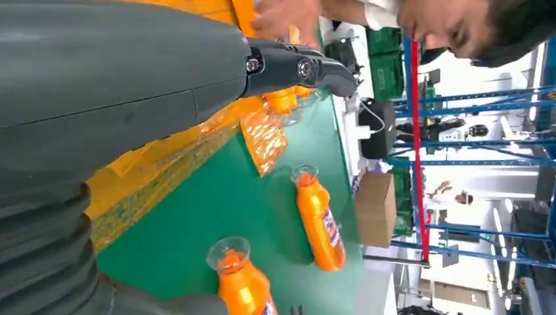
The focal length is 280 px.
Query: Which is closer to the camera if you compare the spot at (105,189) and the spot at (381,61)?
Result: spot at (105,189)
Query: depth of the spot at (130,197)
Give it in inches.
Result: 11.6
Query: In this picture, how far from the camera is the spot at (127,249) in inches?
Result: 11.5
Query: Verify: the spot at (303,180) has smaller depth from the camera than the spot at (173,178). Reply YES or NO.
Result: NO
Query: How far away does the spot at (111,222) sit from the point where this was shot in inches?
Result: 10.9
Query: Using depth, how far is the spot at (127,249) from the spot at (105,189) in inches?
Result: 2.7
